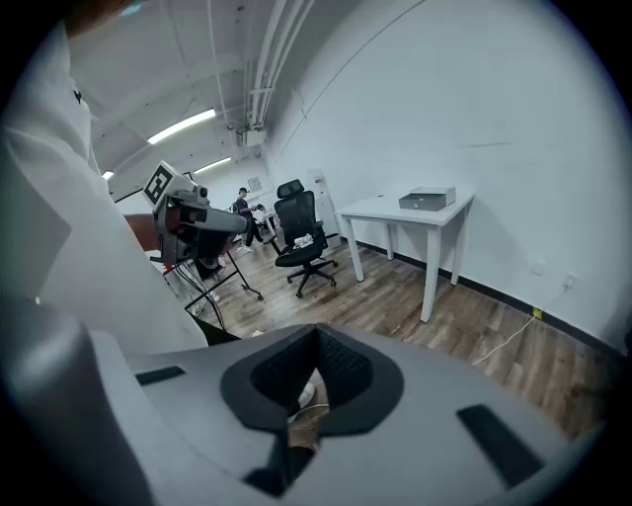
Which is at less depth: point column 416, row 313 or point column 390, row 197?
point column 416, row 313
How much greater is the camera distance to point column 208, row 179 than to point column 279, row 253 (feet)? Round it. Spell it out.
nine feet
How far off is point column 398, row 301 from whoever took this picture (feet)? Round it. Spell it out.
three feet
Is point column 360, row 139 or is point column 226, row 296 the farther one from the camera?
point column 226, row 296
Estimate, in the real 3D scene, the distance from point column 279, row 253 to point column 390, row 197. Report lengths in feet. Round it. Spell it out.
four feet
how far apart point column 208, row 179 and point column 226, row 296
Report lengths in feet. Round it. Spell it out.
fifteen feet
